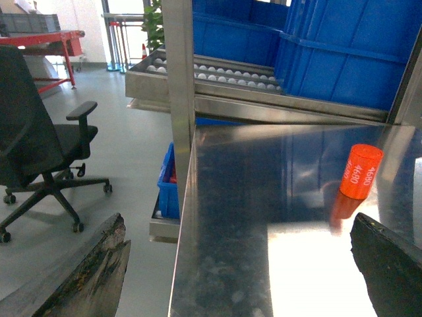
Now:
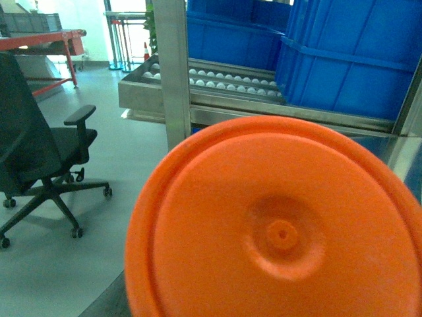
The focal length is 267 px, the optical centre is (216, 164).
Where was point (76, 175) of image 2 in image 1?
[77, 170]
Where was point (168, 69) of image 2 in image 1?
[174, 57]
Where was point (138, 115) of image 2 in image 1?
[144, 105]
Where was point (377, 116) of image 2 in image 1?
[372, 106]
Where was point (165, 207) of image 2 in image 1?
moved
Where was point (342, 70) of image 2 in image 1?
[339, 62]
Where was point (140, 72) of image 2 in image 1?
[144, 66]
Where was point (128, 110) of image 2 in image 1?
[134, 100]
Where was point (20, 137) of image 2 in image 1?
[24, 130]
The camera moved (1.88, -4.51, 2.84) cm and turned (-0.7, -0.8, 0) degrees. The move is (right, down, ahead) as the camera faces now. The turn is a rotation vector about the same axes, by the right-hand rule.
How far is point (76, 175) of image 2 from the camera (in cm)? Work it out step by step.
Match in image 1: (77, 170)
Lens distortion: small
With the camera's turn undone = (77, 170) rotated by (0.7, 0.8, 0) degrees = (82, 167)
Shift in y = 167 − 175 = -8 px, too small to triangulate
Depth ≈ 192.5 cm
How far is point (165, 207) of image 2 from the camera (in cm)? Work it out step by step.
Match in image 1: it moved, so can't triangulate
Depth ≈ 7.7 cm
